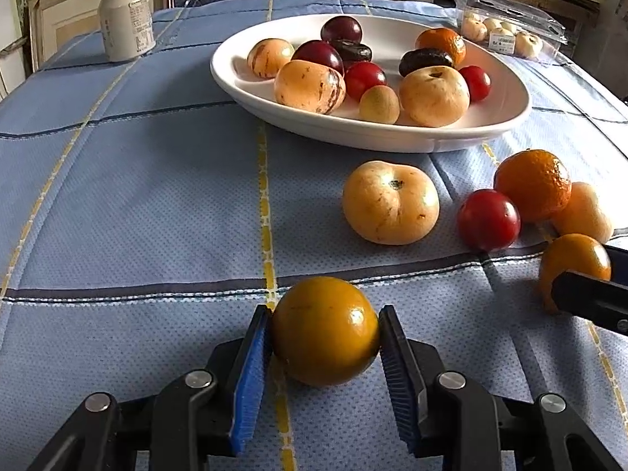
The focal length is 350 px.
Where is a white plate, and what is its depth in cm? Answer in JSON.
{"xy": [504, 109], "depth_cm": 23.2}
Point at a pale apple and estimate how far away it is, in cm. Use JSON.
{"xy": [391, 203], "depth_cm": 14.6}
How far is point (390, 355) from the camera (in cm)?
9.8
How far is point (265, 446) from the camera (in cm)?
10.3
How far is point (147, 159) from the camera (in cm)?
20.2
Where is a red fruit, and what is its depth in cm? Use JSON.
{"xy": [488, 221], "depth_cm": 15.0}
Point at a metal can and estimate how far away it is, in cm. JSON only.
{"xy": [126, 15], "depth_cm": 28.5}
